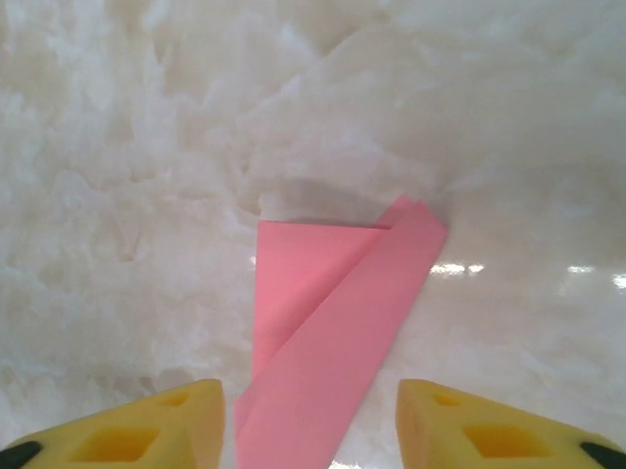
Camera-to-pixel (x=319, y=441) range?
=> About 177 millimeters
Out of pixel (x=88, y=116) and pixel (x=405, y=6), which one is the farther away?
=> Pixel (x=88, y=116)
Determine the additional camera distance of pixel (x=190, y=290) over pixel (x=624, y=383).
=> About 73 millimeters
How far is pixel (x=434, y=295) from me, looking through this camera?
=> About 161 millimeters
Tell me how far into the scene pixel (x=444, y=236) sits, measured from the camera.
=> About 159 millimeters
